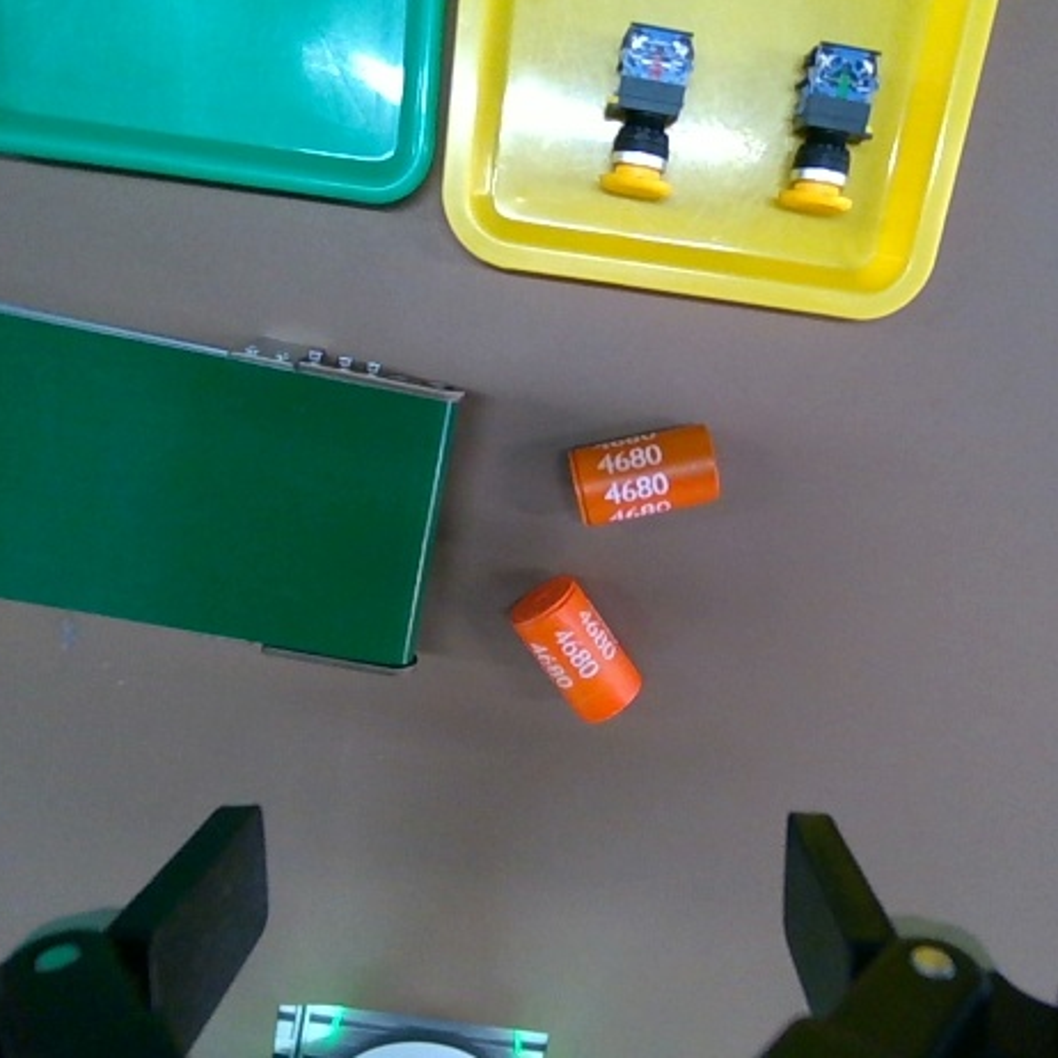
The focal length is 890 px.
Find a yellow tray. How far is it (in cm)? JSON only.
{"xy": [724, 255], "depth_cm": 49.3}
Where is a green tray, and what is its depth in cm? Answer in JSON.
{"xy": [177, 62], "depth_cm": 45.4}
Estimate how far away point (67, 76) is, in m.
0.45
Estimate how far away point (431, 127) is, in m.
0.45
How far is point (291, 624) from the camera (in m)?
0.48
